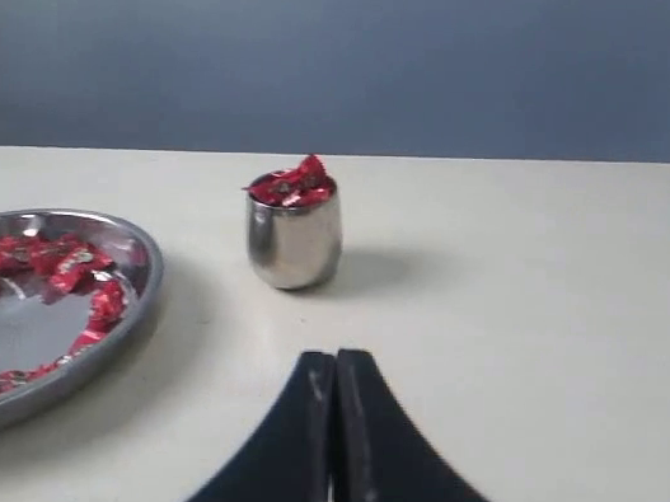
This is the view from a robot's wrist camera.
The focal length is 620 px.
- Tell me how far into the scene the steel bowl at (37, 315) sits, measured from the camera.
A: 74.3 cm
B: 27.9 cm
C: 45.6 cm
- C
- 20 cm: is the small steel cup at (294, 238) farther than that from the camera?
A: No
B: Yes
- B
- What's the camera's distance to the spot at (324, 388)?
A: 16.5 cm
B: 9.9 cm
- B
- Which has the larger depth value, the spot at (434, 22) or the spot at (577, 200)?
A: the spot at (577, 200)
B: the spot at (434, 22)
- B
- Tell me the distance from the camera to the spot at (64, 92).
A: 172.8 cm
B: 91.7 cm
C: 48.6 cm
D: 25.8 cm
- B
